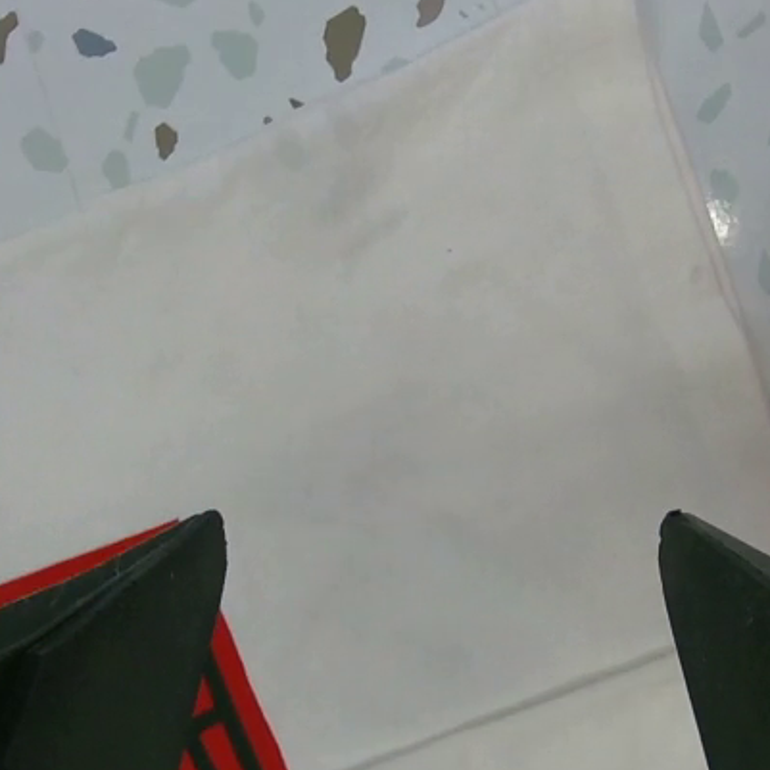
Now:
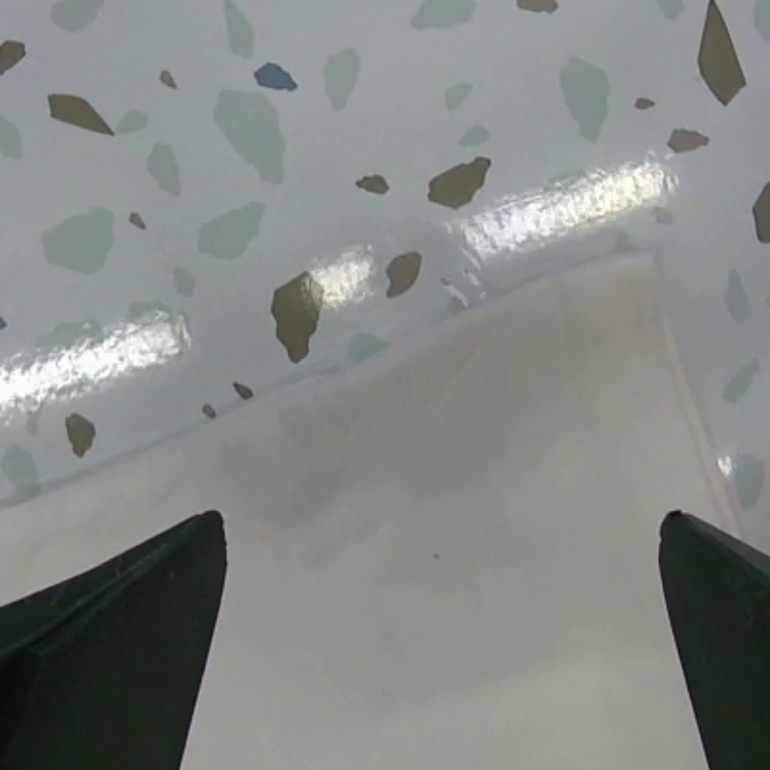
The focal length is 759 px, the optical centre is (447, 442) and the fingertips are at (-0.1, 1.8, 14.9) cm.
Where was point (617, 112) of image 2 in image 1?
out of view
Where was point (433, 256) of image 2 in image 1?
out of view
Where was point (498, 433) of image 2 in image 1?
[504, 141]
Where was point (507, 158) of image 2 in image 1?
out of view
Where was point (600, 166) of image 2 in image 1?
out of view
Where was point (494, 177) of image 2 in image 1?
out of view
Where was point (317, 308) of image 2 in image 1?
[360, 36]
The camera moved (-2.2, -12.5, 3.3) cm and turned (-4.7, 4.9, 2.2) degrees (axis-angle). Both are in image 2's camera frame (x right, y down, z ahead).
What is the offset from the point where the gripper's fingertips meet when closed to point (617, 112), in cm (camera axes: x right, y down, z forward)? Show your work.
Match in image 1: out of view, so can't triangulate
Depth by eye ~ 20.7 cm
Right of the camera = (x - centre x) * depth / focal length = (617 - 447) * 20.7 / 759 = 4.6 cm
Down from the camera = (y - centre y) * depth / focal length = (112 - 442) * 20.7 / 759 = -9.0 cm
From the fingertips = (right, down, depth) - fingertips = (4.6, -9.0, 20.7) - (-0.1, 1.8, 14.9) = (4.7, -10.8, 5.8) cm
Between the fingers? no
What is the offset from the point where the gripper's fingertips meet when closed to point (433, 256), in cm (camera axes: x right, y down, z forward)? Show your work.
Match in image 1: out of view, so can't triangulate
Depth by eye ~ 21.3 cm
Right of the camera = (x - centre x) * depth / focal length = (433 - 447) * 21.3 / 759 = -0.4 cm
Down from the camera = (y - centre y) * depth / focal length = (256 - 442) * 21.3 / 759 = -5.2 cm
From the fingertips = (right, down, depth) - fingertips = (-0.4, -5.2, 21.3) - (-0.1, 1.8, 14.9) = (-0.3, -7.0, 6.4) cm
Between the fingers? no
